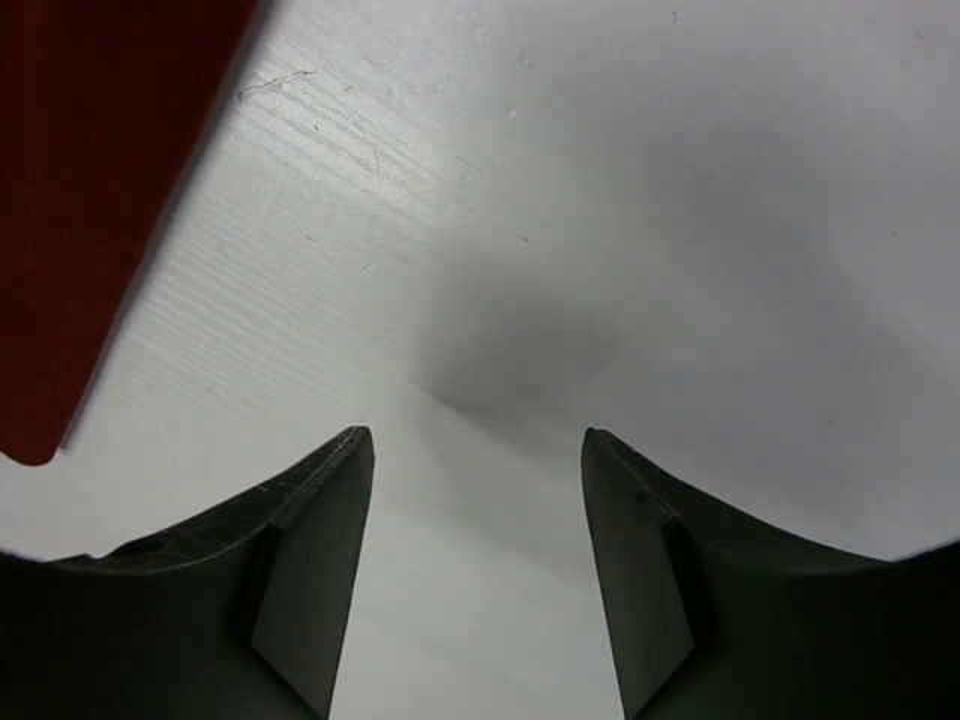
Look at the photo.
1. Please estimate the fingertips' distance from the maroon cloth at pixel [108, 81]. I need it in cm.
roughly 11.9 cm
